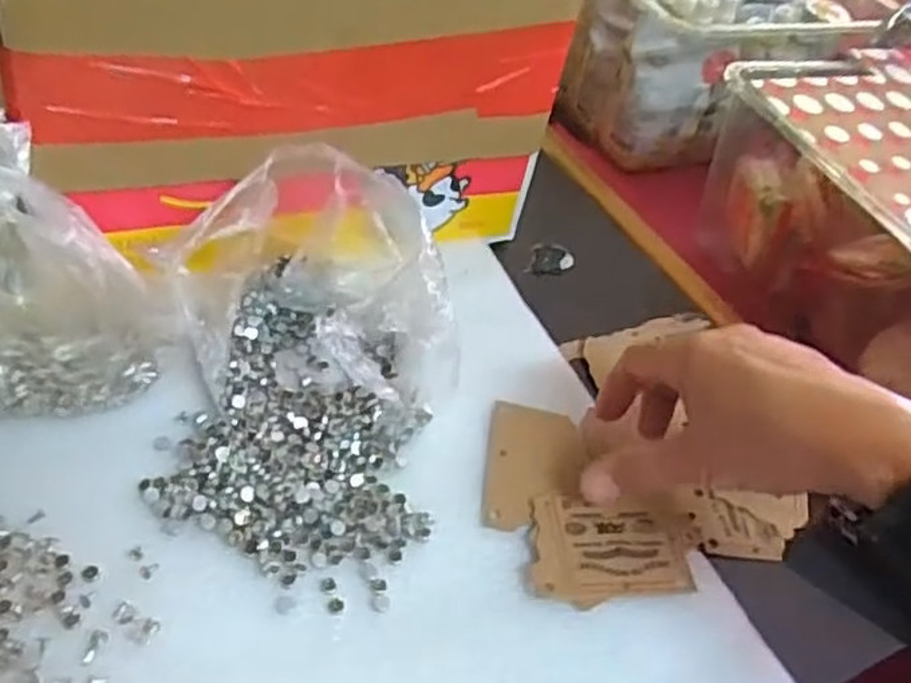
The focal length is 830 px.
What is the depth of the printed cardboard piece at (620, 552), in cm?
38.5
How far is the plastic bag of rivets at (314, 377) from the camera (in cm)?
38.6
